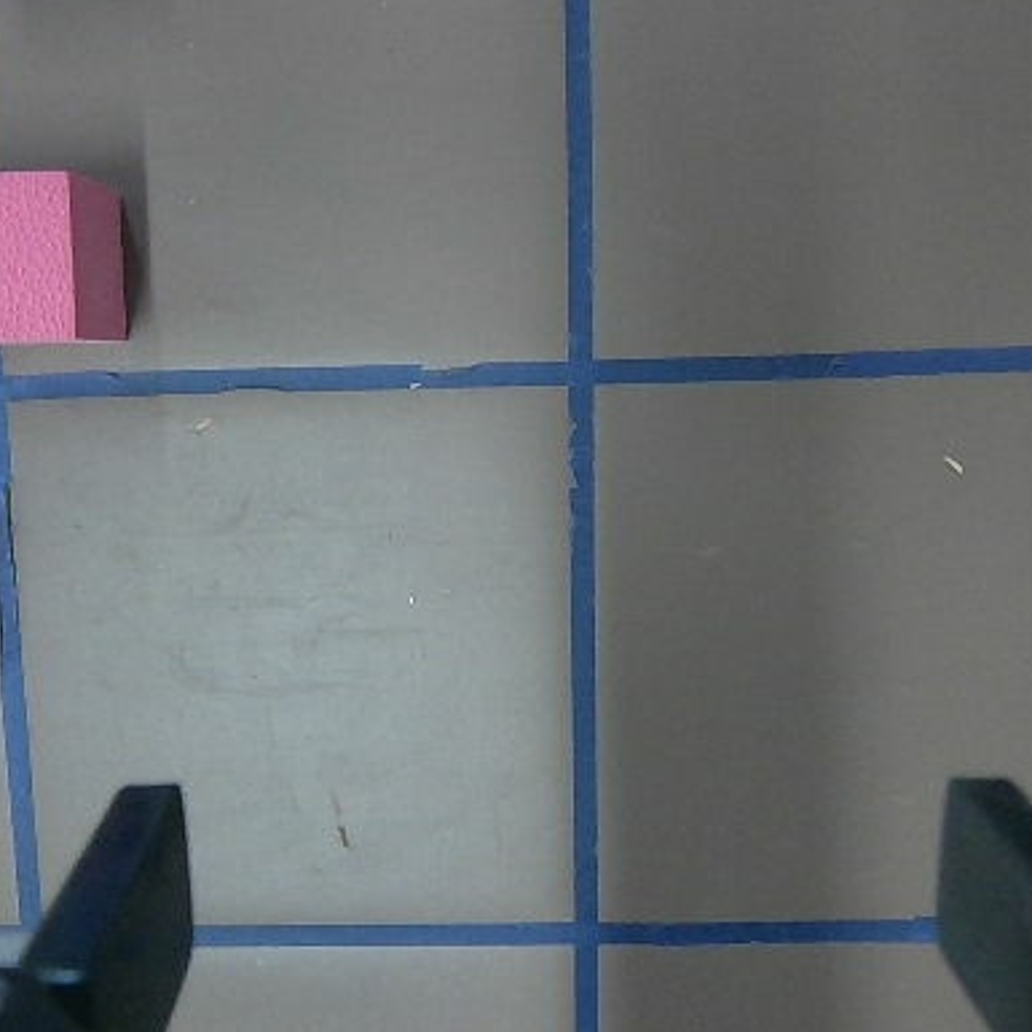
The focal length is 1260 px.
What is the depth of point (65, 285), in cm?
44.5
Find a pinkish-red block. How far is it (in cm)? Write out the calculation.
Position in the image: (12, 250)
Edge pixels: (14, 172), (14, 341)
Span in pixels = 341 - 172 = 169 px
Actual span ≈ 5.9 cm
Distance = focal length × actual span / span in pixels = 1260 × 5.9 / 169 = 44.0 cm
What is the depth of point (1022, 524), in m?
0.501
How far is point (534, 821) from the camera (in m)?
0.528
